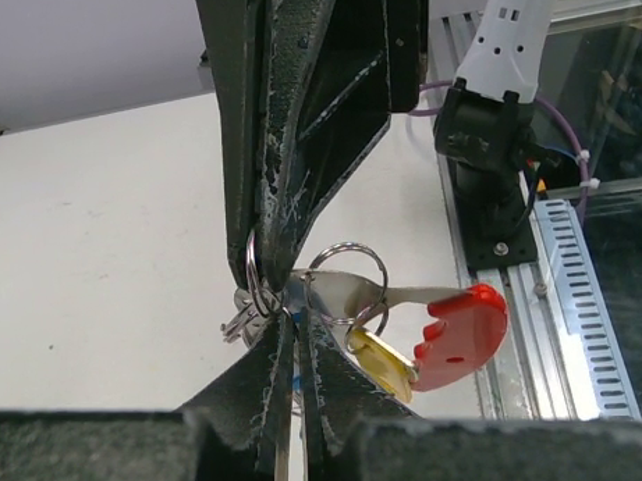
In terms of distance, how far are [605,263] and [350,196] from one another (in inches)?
10.76

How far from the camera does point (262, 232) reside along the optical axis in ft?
0.43

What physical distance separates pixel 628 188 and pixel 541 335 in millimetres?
193

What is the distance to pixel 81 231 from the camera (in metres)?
0.70

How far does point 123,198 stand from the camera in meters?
0.72

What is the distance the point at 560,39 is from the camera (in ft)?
2.33

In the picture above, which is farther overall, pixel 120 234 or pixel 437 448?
pixel 120 234

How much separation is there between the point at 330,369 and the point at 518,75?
17.02 inches

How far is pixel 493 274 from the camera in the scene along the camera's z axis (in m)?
0.56

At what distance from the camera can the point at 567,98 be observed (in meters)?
0.66

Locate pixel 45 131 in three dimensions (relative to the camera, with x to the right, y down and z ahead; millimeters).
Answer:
(-431, -171, 836)

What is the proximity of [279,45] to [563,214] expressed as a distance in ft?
1.69

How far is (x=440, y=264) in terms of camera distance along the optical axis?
0.57 meters

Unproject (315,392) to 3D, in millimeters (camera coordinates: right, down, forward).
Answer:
(-1, 25, 88)

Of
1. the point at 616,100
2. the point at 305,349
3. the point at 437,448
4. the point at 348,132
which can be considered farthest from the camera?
the point at 616,100

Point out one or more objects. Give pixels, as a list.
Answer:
- blue key (294,377)
- thin silvery keyring (254,266)
- yellow-headed key (380,363)
- red-headed key (465,332)

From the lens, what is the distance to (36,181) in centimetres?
77.6

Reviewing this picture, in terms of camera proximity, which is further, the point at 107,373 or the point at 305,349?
the point at 107,373
